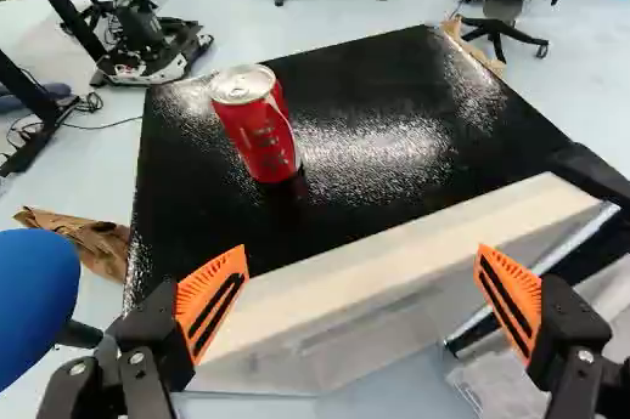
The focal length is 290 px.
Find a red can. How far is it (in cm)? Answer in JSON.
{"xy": [247, 100], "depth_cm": 22.7}
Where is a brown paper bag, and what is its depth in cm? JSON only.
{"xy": [99, 239], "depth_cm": 86.7}
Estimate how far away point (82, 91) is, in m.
1.821
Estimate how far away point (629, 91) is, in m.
1.590
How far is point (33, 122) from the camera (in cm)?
163.7
